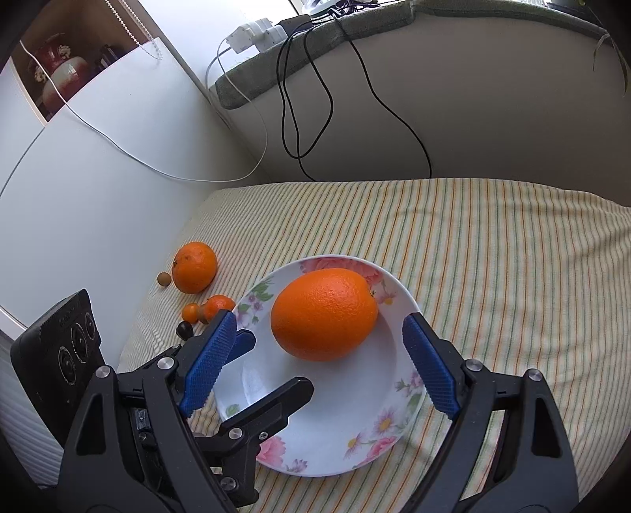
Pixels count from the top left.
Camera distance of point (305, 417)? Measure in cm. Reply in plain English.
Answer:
Along the camera's viewing axis, point (305, 417) is 15.5 cm out.
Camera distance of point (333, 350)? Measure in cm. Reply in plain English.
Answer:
Along the camera's viewing axis, point (333, 350) is 14.5 cm out.
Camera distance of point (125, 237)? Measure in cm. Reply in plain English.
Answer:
Along the camera's viewing axis, point (125, 237) is 35.5 cm out.
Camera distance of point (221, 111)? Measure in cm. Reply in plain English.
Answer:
Along the camera's viewing axis, point (221, 111) is 46.3 cm out.
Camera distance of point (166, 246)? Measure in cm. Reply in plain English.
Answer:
Along the camera's viewing axis, point (166, 246) is 43.3 cm out.
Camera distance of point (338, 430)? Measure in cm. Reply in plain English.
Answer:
Along the camera's viewing axis, point (338, 430) is 13.4 cm out.
